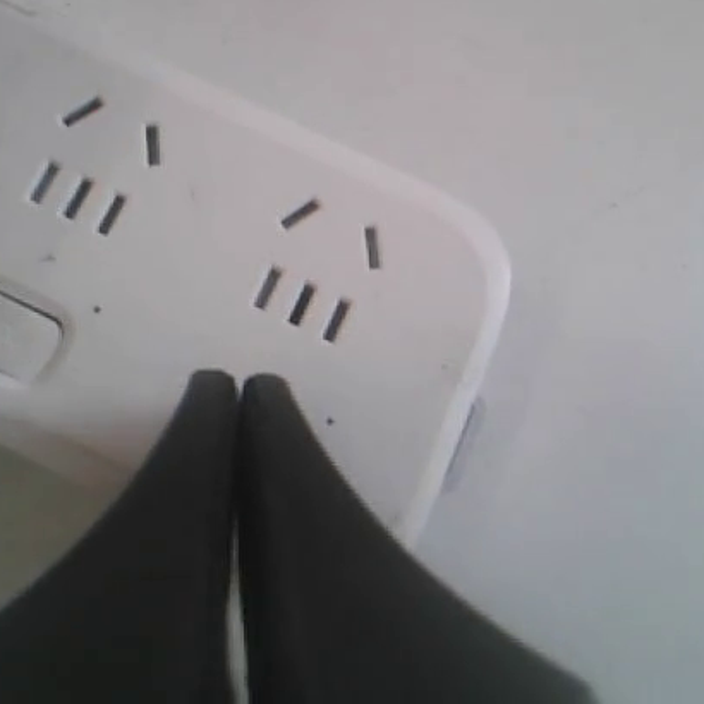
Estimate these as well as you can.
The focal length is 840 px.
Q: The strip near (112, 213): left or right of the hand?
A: Left, no doubt.
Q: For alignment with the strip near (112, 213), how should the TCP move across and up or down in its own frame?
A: You'd move 2.2 cm left and 2.9 cm up.
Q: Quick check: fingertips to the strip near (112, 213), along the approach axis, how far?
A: 3.3 cm from the fingertips.
